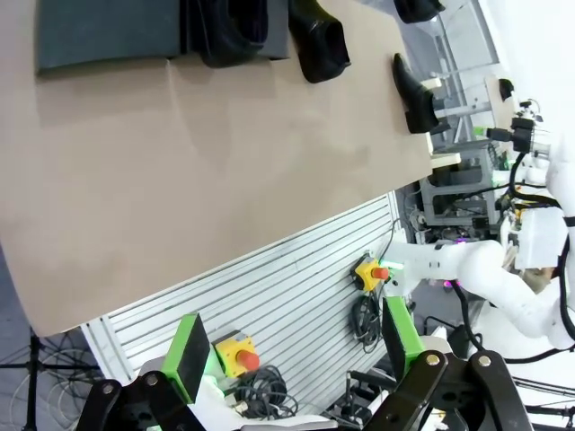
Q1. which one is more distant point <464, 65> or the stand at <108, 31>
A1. I'd go with point <464, 65>.

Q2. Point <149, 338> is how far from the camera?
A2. That's 23.0 inches.

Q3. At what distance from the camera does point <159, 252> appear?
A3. I'd say 18.6 inches.

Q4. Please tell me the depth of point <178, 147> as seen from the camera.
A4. Approximately 19.4 inches.

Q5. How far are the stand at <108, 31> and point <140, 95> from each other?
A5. roughly 4.8 inches

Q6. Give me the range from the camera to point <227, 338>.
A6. It's roughly 27.6 inches from the lens.

